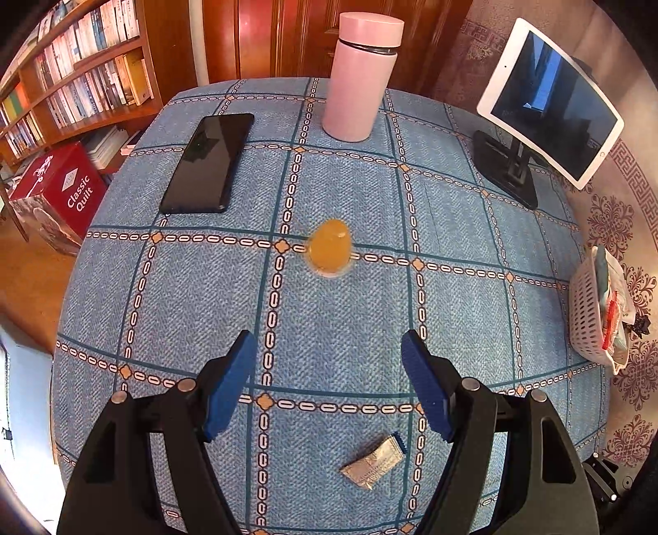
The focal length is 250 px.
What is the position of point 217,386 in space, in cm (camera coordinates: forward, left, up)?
(7.4, 3.7, -4.0)

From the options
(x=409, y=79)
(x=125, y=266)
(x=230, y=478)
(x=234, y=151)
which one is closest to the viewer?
(x=230, y=478)

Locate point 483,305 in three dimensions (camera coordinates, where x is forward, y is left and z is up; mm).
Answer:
(218, -158, -36)

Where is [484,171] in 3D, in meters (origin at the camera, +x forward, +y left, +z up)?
(0.302, -0.235, 0.146)

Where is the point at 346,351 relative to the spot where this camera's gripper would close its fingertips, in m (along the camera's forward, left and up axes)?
(0.058, -0.016, -0.028)

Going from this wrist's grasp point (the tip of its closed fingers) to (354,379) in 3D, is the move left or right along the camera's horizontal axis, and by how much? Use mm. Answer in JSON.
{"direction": "right", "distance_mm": 22}

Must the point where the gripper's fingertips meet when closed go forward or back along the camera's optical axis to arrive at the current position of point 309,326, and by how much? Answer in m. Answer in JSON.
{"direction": "forward", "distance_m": 0.061}

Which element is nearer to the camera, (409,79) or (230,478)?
(230,478)

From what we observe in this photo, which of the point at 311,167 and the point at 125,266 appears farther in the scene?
the point at 311,167

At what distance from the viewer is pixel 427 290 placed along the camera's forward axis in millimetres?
216

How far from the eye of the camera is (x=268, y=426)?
15.7 cm

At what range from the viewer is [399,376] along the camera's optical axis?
18.4cm

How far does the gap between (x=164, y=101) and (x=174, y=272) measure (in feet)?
2.301

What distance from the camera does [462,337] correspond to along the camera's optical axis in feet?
0.664

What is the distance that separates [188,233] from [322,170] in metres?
0.151

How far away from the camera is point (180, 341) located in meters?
0.172

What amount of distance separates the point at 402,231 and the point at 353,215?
5.1cm

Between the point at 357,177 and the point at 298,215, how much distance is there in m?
0.082

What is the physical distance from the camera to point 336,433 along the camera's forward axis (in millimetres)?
161

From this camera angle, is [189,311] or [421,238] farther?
[421,238]

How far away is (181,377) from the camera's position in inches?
6.30

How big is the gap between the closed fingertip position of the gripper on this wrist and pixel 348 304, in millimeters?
75

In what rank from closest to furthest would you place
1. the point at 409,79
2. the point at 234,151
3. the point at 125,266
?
the point at 125,266 → the point at 234,151 → the point at 409,79

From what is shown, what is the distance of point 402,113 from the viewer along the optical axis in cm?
33.5

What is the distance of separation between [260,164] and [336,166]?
0.083m

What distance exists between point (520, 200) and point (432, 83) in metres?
0.565

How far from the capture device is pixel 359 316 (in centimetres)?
20.0
